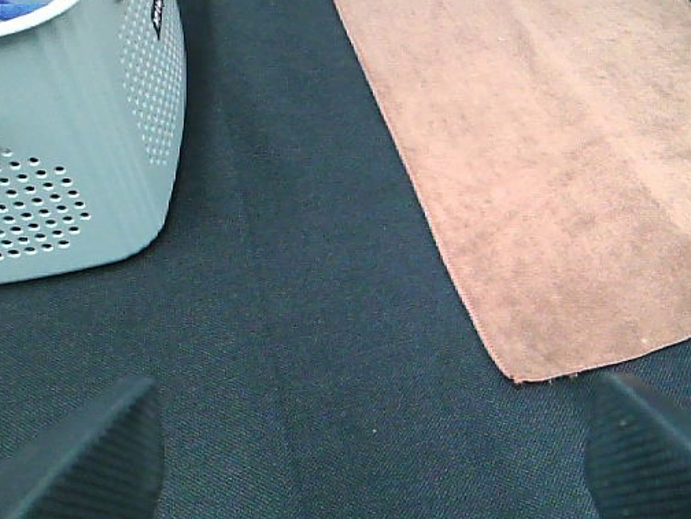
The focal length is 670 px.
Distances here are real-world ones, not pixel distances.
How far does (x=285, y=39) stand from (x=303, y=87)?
0.08 m

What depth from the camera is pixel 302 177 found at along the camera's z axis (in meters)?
0.52

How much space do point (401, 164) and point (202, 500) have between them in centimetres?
28.0

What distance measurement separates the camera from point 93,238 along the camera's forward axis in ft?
1.44

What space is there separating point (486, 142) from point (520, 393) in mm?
221

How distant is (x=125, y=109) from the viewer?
39.6 centimetres

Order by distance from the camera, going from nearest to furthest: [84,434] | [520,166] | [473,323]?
[84,434] < [473,323] < [520,166]

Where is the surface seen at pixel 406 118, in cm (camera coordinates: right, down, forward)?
(5.0, -11.6, 55.5)

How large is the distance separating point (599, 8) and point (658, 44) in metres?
0.07

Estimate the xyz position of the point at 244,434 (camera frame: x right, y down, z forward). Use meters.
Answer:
(-0.057, 0.099, 0.388)

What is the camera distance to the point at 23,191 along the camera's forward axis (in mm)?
391

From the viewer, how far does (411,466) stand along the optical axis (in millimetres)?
371

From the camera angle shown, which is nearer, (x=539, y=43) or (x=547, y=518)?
(x=547, y=518)

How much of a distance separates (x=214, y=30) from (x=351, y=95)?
0.17 m

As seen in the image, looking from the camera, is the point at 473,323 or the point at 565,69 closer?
the point at 473,323

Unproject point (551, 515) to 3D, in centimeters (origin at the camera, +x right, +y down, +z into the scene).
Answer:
(10.6, 13.2, 35.0)

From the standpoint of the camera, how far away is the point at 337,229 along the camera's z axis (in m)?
0.48

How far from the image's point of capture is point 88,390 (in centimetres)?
41.2

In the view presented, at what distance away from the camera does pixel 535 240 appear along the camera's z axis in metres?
0.47

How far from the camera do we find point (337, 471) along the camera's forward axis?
371mm

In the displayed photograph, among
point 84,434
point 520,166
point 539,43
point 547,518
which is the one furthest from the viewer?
point 539,43

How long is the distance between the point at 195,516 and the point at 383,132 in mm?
319

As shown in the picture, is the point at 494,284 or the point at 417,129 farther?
the point at 417,129
